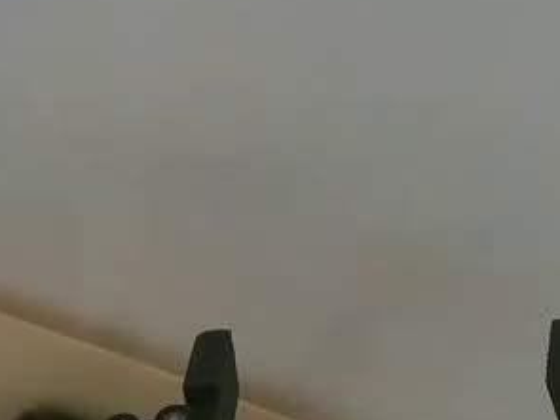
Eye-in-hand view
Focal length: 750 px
Of the point at column 261, row 341 and the point at column 321, row 227, the one farther from the camera is the point at column 261, row 341.
The z-distance from the camera to the point at column 274, row 208 is 23.4 cm.
The distance from the camera to the point at column 304, row 97 is 20.7 cm.
